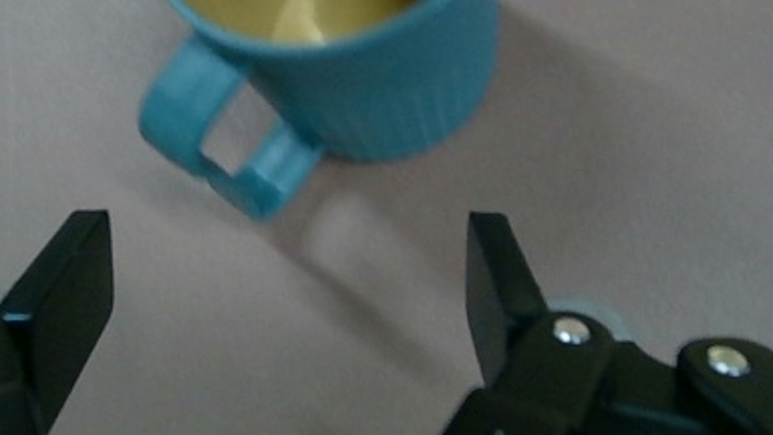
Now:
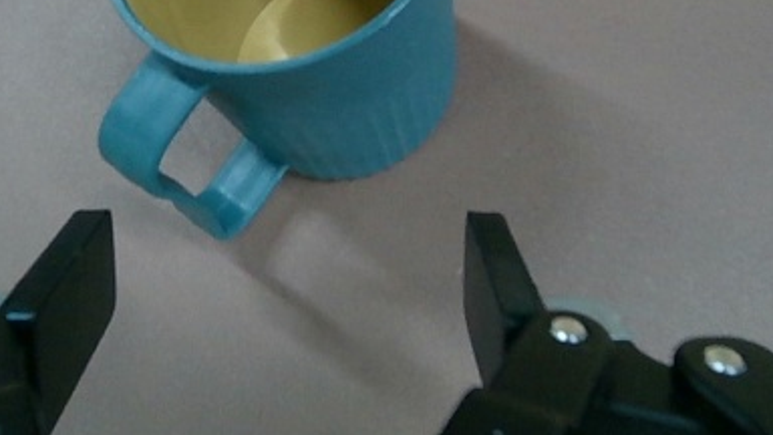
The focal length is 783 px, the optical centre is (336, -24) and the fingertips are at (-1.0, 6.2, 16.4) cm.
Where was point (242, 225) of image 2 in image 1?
[279, 206]
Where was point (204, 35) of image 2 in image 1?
[240, 12]
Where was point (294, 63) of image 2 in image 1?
[338, 46]
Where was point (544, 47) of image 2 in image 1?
[586, 29]
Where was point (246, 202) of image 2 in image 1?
[282, 183]
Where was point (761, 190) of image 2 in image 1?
out of view
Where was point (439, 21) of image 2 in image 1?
[484, 4]
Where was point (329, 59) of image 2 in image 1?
[375, 43]
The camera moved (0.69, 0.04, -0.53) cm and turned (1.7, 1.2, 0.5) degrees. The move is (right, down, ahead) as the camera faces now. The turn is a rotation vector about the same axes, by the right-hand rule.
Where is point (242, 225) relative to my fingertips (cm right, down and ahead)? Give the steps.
In image 1: (279, 206)
Lens distortion: small
With the camera's turn undone = (279, 206) rotated by (-1.7, -1.2, -0.5) degrees = (264, 232)
Parallax in x = 264 - 242 = 22 px
Pixels from centre = 264 - 336 = -72 px
Depth = (focal length · move right - pixels from centre · move ahead) / parallax = (783 · 0.69 - (-72) · (-0.53)) / 22 = (540.27 - 38.16) / 22 = 502.11 / 22 = 22.8 cm
Right of the camera = (x - centre x) · depth / focal length = (242 - 336) · 22.8 / 783 = -2.7 cm
Down from the camera = (y - centre y) · depth / focal length = (225 - (-24)) · 22.8 / 783 = 7.3 cm
From the fingertips = (right, down, depth) - fingertips = (-2.7, 7.3, 22.8) - (-1.0, 6.2, 16.4) = (-1.7, 1.1, 6.4) cm
If I closed now, would that point be between the fingertips? no
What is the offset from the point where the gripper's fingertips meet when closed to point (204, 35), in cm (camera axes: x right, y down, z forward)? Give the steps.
In image 1: (240, 12)
Lens distortion: small
With the camera's turn undone = (240, 12) rotated by (-1.7, -1.2, -0.5) degrees = (224, 36)
Parallax in x = 224 - 204 = 20 px
Pixels from centre = 224 - 336 = -112 px
Depth = (focal length · move right - pixels from centre · move ahead) / parallax = (783 · 0.69 - (-112) · (-0.53)) / 20 = (540.27 - 59.36) / 20 = 480.91 / 20 = 24.0 cm
Right of the camera = (x - centre x) · depth / focal length = (204 - 336) · 24.0 / 783 = -4.0 cm
Down from the camera = (y - centre y) · depth / focal length = (35 - (-24)) · 24.0 / 783 = 1.8 cm
From the fingertips = (right, down, depth) - fingertips = (-4.0, 1.8, 24.0) - (-1.0, 6.2, 16.4) = (-3.0, -4.4, 7.6) cm
If I closed now, would that point be between the fingertips? no
